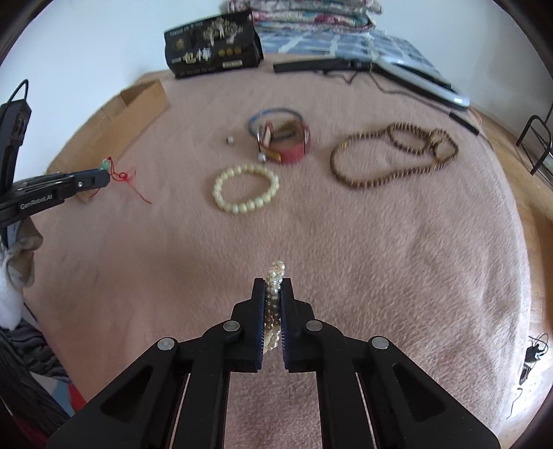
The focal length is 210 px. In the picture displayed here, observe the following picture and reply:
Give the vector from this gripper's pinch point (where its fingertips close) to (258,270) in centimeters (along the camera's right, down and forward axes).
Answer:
(-1.2, -0.5, 3.3)

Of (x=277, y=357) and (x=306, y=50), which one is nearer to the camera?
(x=277, y=357)

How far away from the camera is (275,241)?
172 millimetres

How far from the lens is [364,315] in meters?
0.136

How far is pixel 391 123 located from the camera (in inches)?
9.26

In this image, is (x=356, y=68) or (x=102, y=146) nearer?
(x=102, y=146)

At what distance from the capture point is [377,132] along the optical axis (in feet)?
0.723

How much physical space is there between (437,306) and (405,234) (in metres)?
0.070

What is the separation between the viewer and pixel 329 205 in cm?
18.2

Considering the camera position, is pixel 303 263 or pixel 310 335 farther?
pixel 303 263

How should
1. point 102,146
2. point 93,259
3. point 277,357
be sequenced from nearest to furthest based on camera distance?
1. point 277,357
2. point 93,259
3. point 102,146

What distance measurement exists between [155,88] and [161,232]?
29.1cm

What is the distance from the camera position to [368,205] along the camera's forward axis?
17.7cm

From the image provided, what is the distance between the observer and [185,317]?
150mm

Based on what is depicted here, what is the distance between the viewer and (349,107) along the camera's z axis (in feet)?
0.848

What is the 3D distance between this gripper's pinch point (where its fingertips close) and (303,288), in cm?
3.2

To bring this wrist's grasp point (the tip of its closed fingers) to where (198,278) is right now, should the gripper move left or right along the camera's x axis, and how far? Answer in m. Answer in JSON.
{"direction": "left", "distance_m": 0.062}

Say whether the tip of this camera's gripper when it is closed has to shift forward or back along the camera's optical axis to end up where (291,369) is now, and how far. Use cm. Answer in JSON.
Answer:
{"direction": "back", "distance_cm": 6.2}

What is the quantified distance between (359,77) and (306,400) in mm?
491

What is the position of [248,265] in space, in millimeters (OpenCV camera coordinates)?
(-19, 28, 165)

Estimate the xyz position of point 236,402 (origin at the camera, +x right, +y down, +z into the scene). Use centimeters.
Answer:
(-2.6, 12.6, 11.5)

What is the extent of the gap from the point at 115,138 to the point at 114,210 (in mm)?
132

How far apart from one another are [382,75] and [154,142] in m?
0.468

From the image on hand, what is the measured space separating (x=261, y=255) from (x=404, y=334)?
5.14 inches

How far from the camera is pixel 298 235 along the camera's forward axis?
17.2 centimetres

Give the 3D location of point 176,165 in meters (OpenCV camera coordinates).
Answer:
(-0.118, -0.079, 0.234)

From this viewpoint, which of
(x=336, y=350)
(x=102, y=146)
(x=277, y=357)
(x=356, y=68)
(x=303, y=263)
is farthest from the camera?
(x=356, y=68)
